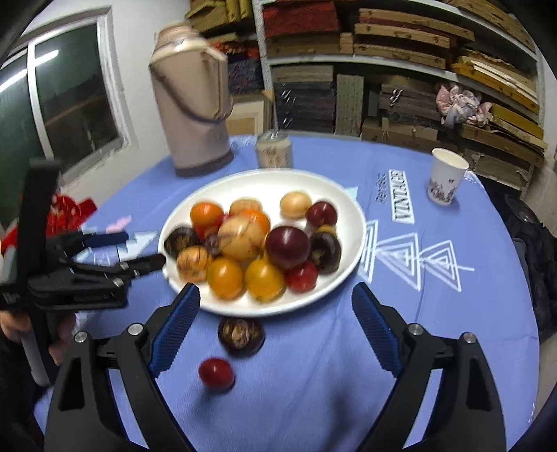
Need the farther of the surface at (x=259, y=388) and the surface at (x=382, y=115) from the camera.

surface at (x=382, y=115)

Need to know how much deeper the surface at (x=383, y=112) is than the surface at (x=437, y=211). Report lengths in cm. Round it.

73

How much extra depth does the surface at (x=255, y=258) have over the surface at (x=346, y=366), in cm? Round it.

5

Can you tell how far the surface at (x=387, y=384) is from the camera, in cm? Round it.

13

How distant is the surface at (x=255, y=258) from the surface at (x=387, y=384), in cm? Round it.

17

